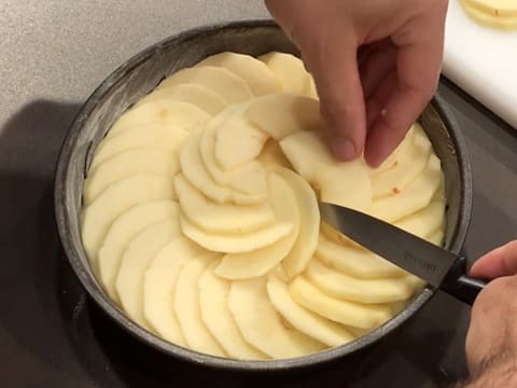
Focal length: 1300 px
### Can you tell me which is farther away, the sliced apple arrangement at 247,215 or pixel 0,97?
pixel 0,97

### What distance is there between the apple slice at 236,237 and the knife at 406,250, in meters? No need to be exact. Number only.
0.10

### In terms of depth, which comes first from the camera: the round cake pan or the knife?
knife

### How far is the apple slice at 236,237 from me, looking through this camera, in meters? No need to be exact. Number only.
0.79

### What depth would a depth sensor at the camera report for pixel 29,259, in meters? No need to be exact. Number only.
0.85

### depth of pixel 83,75
Answer in meters. No need to be exact. Number only.
0.95

